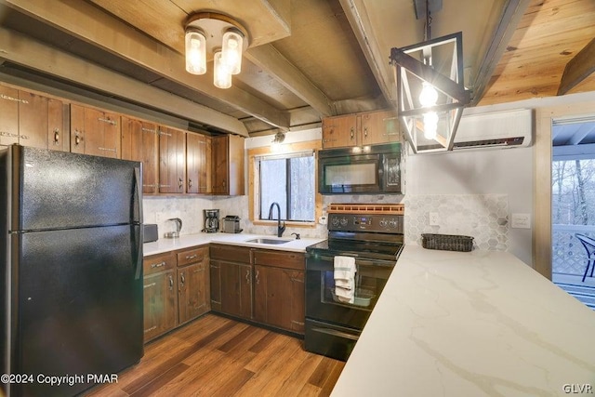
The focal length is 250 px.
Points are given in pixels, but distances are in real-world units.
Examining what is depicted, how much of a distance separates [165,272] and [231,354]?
3.26 feet

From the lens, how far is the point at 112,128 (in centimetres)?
233

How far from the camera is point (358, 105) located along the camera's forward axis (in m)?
2.68

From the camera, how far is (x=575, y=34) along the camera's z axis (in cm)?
148

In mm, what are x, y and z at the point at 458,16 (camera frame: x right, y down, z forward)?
(908, -1025, 1415)

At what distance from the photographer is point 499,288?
1.23m

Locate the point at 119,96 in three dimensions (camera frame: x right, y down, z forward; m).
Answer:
(-1.59, -0.91, 2.24)

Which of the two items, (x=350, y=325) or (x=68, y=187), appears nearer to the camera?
(x=68, y=187)

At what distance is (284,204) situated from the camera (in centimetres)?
331

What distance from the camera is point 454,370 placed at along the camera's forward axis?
0.65m

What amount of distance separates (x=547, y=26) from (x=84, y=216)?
3.06 m

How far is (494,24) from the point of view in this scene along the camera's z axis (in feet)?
4.62

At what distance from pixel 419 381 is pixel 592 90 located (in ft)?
8.67

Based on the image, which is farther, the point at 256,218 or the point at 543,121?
the point at 256,218

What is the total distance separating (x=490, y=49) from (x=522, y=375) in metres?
1.58

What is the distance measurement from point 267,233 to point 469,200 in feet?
7.52

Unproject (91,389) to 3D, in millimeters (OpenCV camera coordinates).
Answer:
(-1467, 1358, 1792)

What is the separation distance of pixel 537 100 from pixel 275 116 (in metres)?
2.41

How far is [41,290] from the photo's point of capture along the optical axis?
153 centimetres

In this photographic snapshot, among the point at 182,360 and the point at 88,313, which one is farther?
the point at 182,360

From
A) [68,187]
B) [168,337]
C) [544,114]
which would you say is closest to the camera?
[68,187]

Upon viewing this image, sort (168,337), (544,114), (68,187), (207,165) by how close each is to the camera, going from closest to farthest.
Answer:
(68,187) → (544,114) → (168,337) → (207,165)

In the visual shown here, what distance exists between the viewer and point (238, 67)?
4.15 feet
